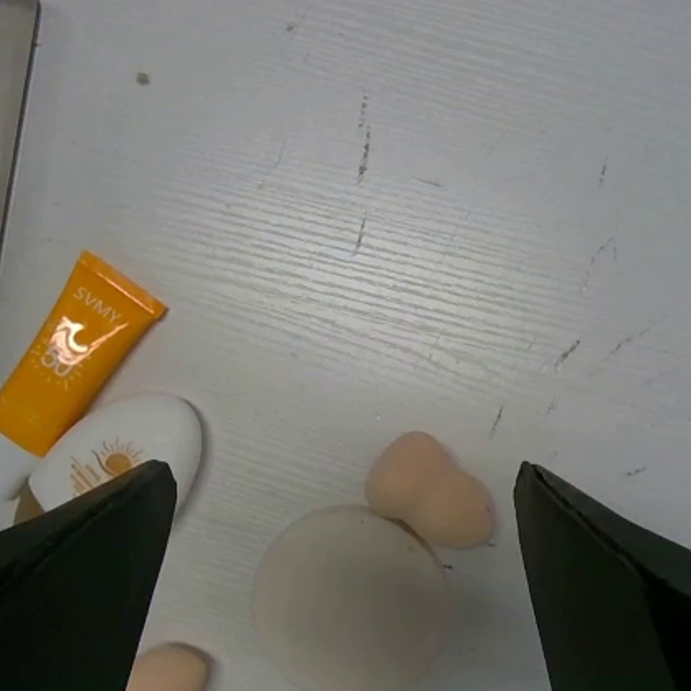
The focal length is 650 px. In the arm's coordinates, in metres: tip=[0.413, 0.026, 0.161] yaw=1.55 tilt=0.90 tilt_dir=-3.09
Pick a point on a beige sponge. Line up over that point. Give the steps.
Beige sponge: pixel (433, 493)
Going straight down, the gripper lands at: (383, 450)
Offset right in the picture ≈ 0.021 m
Offset up in the picture ≈ -0.017 m
Picture right, in the arm's axes = (cos(yaw), sin(yaw)) = (cos(1.55), sin(1.55)) = (0.021, 1.000)
Picture up, in the arm's axes = (-sin(yaw), cos(yaw)) = (-1.000, 0.021)
Move = offset right × picture right + offset up × picture up = 0.021 × (0.021, 1.000) + (-0.017) × (-1.000, 0.021) = (0.017, 0.021) m
New position = tip + move = (0.413, 0.026) + (0.017, 0.021) = (0.430, 0.047) m
Length of the move = √(0.017² + 0.021²) = 0.027 m
Lined up to begin with (within 0.02 m)? 0.027 ≥ 0.02, so no
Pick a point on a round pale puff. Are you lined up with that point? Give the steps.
Round pale puff: pixel (349, 600)
Going straight down, the gripper lands at: (383, 450)
Offset right in the picture ≈ -0.018 m
Offset up in the picture ≈ -0.070 m
Picture right, in the arm's axes = (cos(yaw), sin(yaw)) = (cos(1.55), sin(1.55)) = (0.021, 1.000)
Picture up, in the arm's axes = (-sin(yaw), cos(yaw)) = (-1.000, 0.021)
Move = offset right × picture right + offset up × picture up = -0.018 × (0.021, 1.000) + (-0.070) × (-1.000, 0.021) = (0.070, -0.019) m
New position = tip + move = (0.413, 0.026) + (0.070, -0.019) = (0.483, 0.007) m
Length of the move = √(0.070² + (-0.019)²) = 0.073 m
Lined up (within 0.02 m)? 0.073 ≥ 0.02, so no
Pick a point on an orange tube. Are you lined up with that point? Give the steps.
Orange tube: pixel (65, 372)
Going straight down, the gripper lands at: (383, 450)
Offset right in the picture ≈ -0.145 m
Offset up in the picture ≈ 0.033 m
Picture right, in the arm's axes = (cos(yaw), sin(yaw)) = (cos(1.55), sin(1.55)) = (0.021, 1.000)
Picture up, in the arm's axes = (-sin(yaw), cos(yaw)) = (-1.000, 0.021)
Move = offset right × picture right + offset up × picture up = -0.145 × (0.021, 1.000) + 0.033 × (-1.000, 0.021) = (-0.036, -0.144) m
New position = tip + move = (0.413, 0.026) + (-0.036, -0.144) = (0.377, -0.118) m
Length of the move = √((-0.036)² + (-0.144)²) = 0.148 m
Lined up (within 0.02 m)? 0.148 ≥ 0.02, so no
